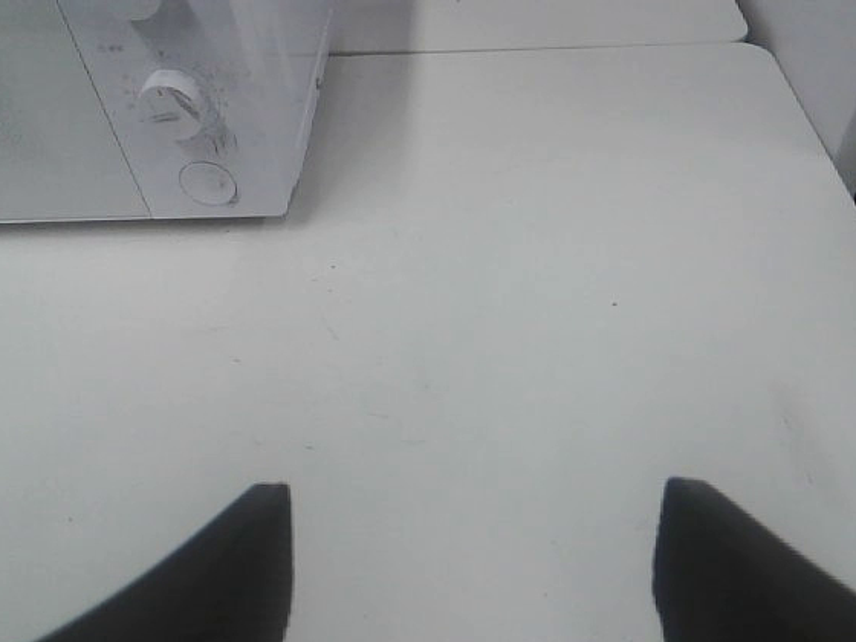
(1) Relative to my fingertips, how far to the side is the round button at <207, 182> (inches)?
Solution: left: 6.5
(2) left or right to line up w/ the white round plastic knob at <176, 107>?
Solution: left
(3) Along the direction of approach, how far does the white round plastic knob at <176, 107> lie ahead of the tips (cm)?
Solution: 36.1
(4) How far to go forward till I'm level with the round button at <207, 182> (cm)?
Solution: 40.7
